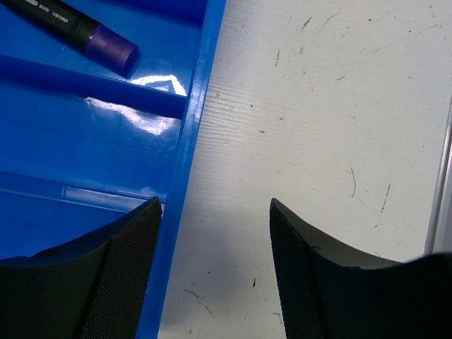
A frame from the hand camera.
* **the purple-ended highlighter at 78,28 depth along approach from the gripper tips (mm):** 134
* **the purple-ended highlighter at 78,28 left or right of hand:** left
